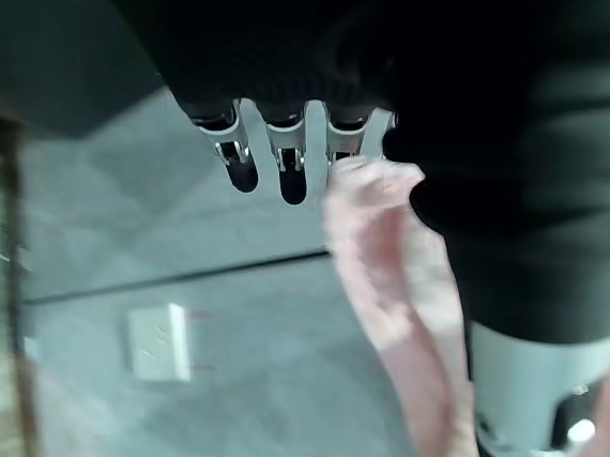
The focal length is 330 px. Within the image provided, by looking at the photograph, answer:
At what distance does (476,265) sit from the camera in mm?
71

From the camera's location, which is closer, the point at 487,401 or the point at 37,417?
the point at 487,401

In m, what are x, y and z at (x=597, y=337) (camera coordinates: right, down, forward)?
(0.060, 0.022, 0.064)

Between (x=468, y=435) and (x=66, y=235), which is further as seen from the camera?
(x=66, y=235)

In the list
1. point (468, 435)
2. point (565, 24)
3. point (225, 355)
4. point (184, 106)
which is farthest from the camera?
point (225, 355)

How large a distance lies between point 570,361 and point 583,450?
0.208 meters

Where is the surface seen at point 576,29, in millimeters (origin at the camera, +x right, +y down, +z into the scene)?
(38, -28, 46)

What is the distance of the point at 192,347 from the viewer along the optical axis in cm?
42.1

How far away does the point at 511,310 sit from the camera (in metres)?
0.069

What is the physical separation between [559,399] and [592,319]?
2.3cm

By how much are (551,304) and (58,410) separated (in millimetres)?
757

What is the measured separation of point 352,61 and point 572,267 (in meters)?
0.059

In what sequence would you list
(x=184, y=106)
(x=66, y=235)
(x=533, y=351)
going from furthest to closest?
(x=66, y=235) → (x=184, y=106) → (x=533, y=351)

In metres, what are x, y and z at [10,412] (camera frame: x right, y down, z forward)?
(-0.511, 0.320, 0.583)

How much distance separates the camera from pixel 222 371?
39.4cm

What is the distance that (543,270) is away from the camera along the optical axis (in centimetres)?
6.2

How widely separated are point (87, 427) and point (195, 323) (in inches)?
11.93

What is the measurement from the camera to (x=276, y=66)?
0.079m

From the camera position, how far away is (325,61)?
0.243 ft

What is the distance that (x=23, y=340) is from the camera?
61.8cm

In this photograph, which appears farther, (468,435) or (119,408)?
(119,408)

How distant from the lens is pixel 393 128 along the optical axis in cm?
7.6

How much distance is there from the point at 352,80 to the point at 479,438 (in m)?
0.102
